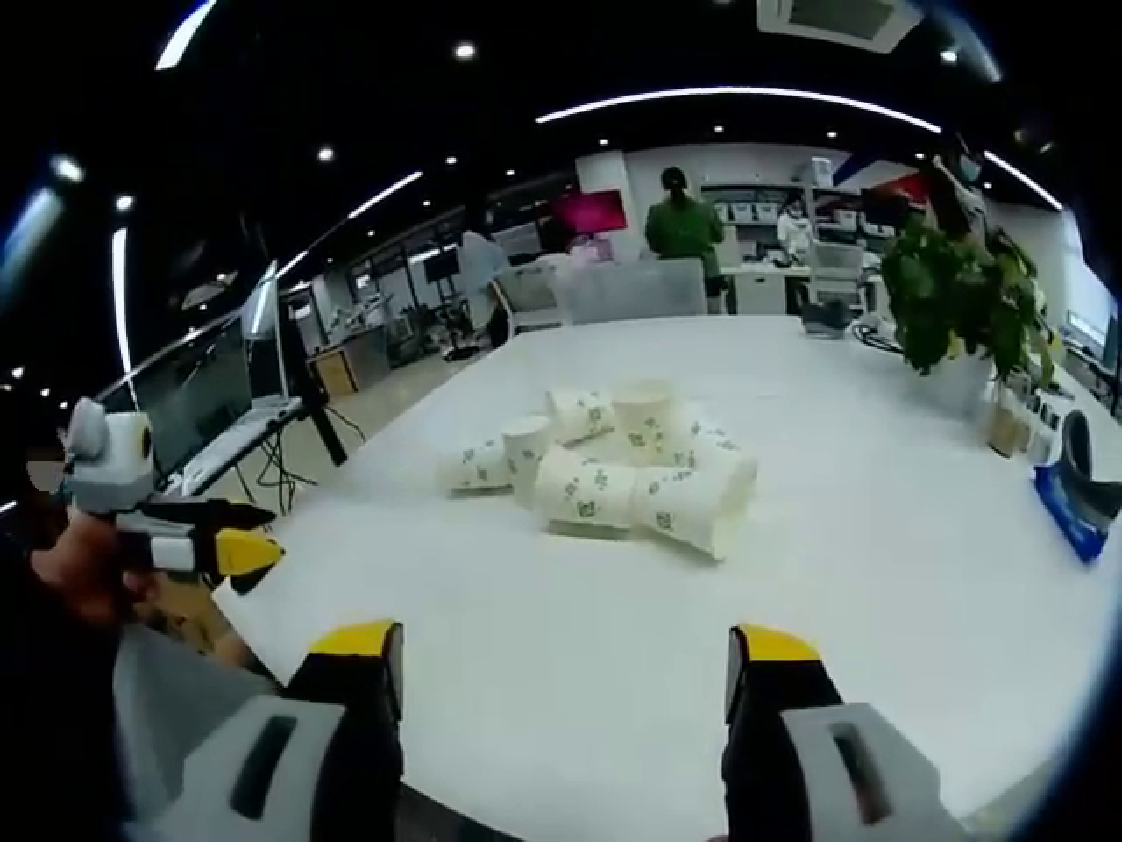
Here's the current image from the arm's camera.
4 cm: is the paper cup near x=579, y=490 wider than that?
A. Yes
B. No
A.
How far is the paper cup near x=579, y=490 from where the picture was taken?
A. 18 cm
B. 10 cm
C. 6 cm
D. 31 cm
D.
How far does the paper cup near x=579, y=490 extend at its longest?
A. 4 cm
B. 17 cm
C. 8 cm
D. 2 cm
C.
